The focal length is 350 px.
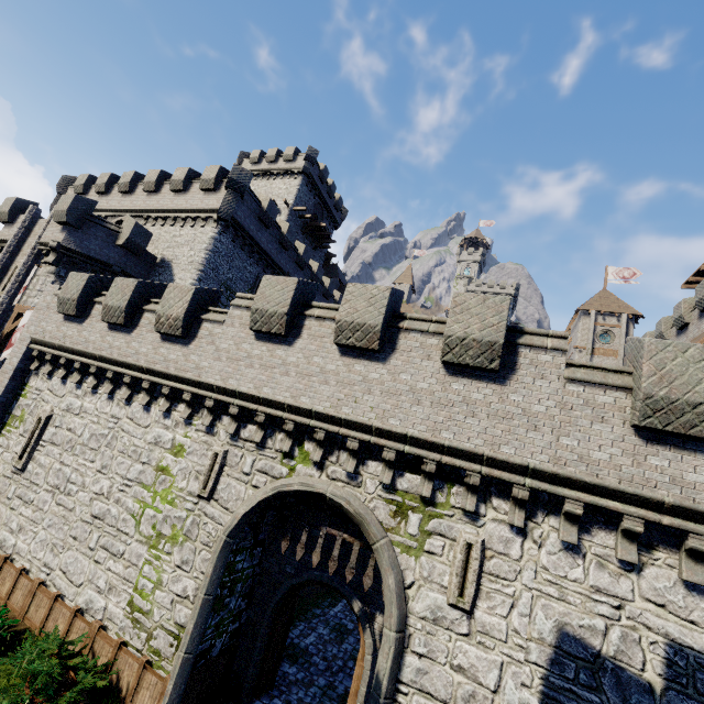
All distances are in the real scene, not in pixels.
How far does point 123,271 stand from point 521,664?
26.7 metres

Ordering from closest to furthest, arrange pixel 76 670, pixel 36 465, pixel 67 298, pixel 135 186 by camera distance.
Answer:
pixel 76 670 → pixel 36 465 → pixel 67 298 → pixel 135 186

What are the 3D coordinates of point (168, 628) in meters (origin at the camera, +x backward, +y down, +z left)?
(-9.48, 7.45, 4.93)

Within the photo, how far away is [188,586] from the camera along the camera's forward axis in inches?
381

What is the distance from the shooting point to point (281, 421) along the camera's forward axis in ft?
34.3

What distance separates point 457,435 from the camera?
827cm

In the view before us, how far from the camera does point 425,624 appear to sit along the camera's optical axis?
25.1ft

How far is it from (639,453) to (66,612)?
51.8ft

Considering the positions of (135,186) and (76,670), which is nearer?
(76,670)

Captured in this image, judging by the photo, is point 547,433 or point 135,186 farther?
point 135,186

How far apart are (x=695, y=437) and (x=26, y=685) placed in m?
15.1

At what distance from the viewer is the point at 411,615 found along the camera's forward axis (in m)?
7.79

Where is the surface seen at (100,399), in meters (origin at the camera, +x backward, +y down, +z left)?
(-13.33, 1.81, 9.52)

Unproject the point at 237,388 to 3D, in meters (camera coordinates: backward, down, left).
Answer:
(-10.73, 1.12, 3.50)

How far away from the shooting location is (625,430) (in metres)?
7.26

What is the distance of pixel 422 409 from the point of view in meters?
8.72

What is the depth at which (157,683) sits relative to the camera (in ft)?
29.3

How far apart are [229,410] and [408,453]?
5.62 metres

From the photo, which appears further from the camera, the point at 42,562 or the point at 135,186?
the point at 135,186

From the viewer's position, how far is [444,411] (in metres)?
8.53

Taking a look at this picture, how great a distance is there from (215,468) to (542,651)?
8960 millimetres

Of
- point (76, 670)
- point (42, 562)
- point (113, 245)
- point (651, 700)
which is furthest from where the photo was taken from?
point (113, 245)

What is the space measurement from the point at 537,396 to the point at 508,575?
12.7 ft
